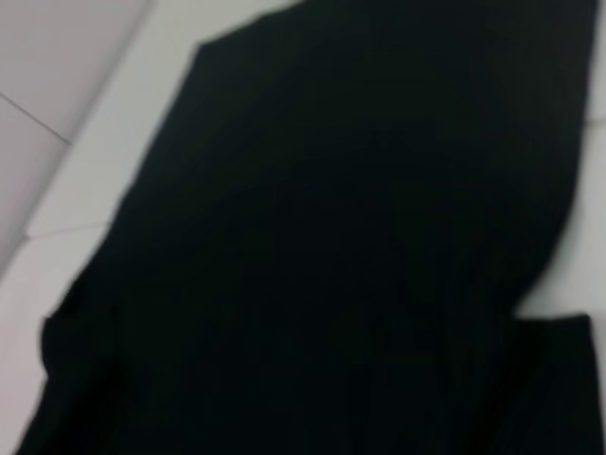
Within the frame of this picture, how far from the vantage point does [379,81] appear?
0.523 metres

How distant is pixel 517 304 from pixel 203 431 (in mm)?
244

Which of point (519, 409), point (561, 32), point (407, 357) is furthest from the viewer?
point (561, 32)

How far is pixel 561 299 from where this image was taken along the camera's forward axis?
0.315 meters

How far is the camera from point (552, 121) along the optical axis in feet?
1.248

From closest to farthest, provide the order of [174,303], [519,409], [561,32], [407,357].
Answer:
1. [519,409]
2. [407,357]
3. [561,32]
4. [174,303]

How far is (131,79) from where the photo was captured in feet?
3.138

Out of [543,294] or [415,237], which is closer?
[543,294]

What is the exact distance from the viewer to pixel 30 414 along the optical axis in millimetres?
591

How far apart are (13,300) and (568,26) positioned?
0.714 metres

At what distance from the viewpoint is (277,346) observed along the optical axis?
1.404 ft

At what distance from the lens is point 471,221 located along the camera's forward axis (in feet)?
1.239

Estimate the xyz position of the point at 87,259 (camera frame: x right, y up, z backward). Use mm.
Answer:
(-266, -36, -697)

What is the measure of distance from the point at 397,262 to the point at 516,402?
0.415 ft

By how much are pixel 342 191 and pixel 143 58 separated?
64.2 centimetres

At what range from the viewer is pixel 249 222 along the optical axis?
528 millimetres

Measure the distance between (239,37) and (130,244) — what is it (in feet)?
1.052

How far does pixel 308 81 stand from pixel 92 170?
398 mm

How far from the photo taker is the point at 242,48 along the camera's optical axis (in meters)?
0.744

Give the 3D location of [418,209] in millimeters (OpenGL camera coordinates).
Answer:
(79, 15, -410)

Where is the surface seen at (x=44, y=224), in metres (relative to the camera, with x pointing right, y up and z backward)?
(-0.382, 0.007, -0.840)

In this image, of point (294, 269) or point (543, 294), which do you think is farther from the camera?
point (294, 269)

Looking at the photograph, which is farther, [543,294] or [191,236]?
[191,236]
